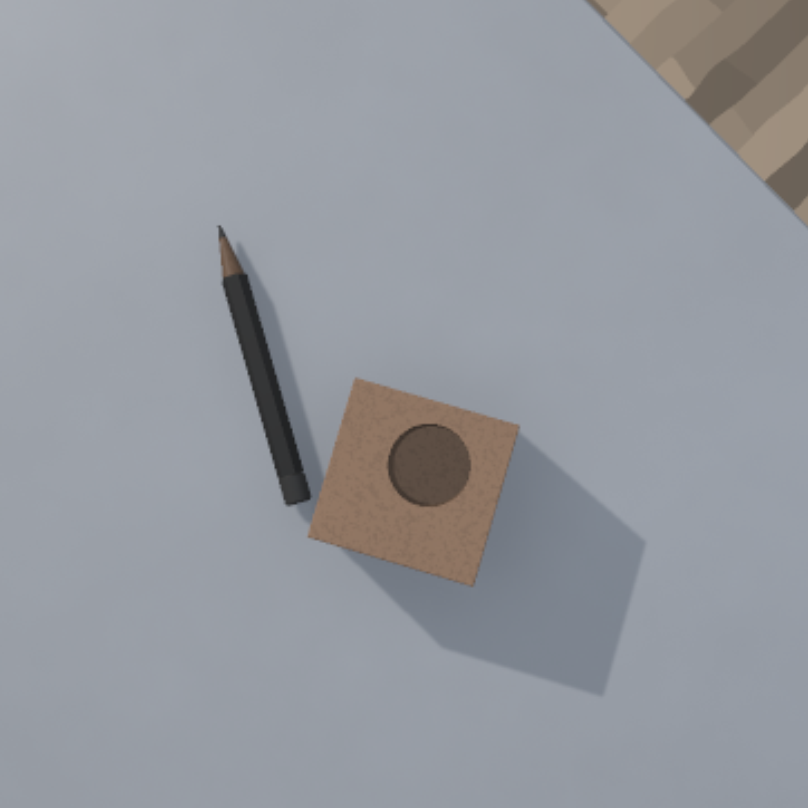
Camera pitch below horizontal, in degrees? 85
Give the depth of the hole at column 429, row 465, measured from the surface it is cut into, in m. 0.028
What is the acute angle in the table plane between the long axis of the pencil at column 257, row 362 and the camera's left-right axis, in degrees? 73
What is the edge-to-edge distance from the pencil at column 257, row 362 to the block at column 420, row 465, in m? 0.007
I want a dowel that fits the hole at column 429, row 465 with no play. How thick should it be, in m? 0.031
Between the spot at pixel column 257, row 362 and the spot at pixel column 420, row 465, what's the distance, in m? 0.077
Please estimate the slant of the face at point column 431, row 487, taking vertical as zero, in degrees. 90
